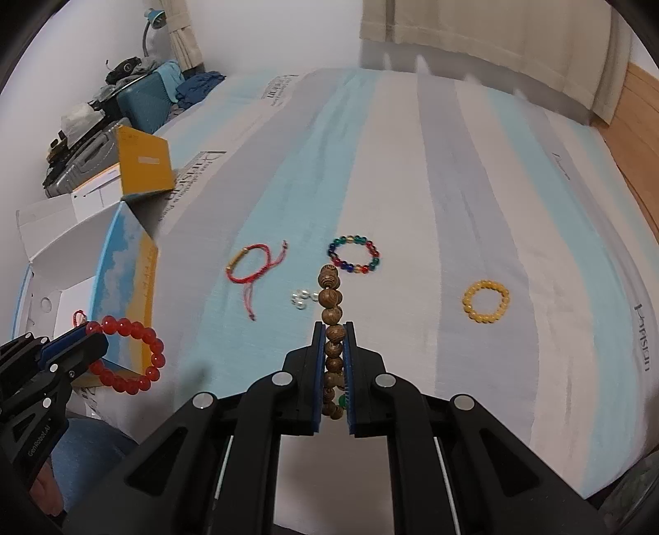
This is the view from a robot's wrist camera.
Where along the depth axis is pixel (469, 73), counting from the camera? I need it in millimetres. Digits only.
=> 753
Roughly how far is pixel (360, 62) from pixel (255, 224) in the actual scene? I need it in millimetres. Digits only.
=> 990
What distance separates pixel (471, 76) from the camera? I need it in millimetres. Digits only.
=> 763
